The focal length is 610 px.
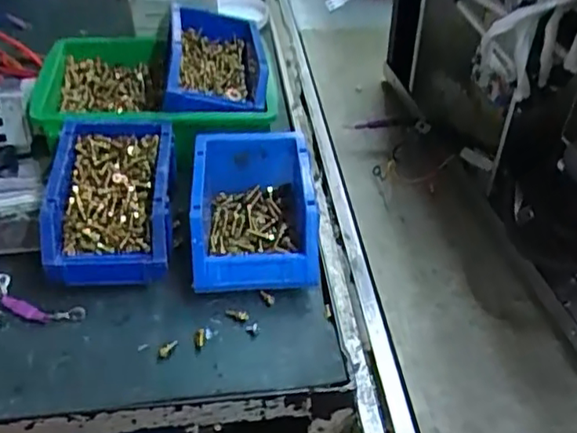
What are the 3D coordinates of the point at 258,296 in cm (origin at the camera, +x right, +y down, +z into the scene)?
(-2.7, 7.0, 54.4)

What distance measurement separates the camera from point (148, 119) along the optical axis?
2.028 ft

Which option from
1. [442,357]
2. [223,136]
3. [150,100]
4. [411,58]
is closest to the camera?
[442,357]

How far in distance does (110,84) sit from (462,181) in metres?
0.43

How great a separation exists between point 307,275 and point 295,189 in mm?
118

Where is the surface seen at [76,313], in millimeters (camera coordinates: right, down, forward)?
(-178, 82, 524)

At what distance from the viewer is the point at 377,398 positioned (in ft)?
1.67

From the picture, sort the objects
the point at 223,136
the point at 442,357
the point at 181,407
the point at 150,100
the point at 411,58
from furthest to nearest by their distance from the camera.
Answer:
the point at 411,58 > the point at 150,100 > the point at 223,136 > the point at 442,357 > the point at 181,407

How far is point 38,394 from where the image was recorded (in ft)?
1.57

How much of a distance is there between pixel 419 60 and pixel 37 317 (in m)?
0.55

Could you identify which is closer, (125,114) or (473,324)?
(473,324)

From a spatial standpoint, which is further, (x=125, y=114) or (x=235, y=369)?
(x=125, y=114)

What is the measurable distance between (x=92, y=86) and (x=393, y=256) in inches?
15.75

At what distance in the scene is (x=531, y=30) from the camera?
1.591 ft

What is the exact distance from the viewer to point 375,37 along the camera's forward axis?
0.87 meters

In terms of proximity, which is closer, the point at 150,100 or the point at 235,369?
the point at 235,369

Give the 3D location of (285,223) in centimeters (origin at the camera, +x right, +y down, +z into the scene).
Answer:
(-0.3, 0.6, 58.9)

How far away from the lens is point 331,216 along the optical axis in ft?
2.23

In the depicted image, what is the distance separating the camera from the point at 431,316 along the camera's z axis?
0.57m

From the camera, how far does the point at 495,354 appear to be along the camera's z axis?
20.93 inches

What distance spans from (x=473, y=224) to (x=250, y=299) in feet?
1.17

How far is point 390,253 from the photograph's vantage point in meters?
0.63

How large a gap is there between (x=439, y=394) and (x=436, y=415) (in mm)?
18
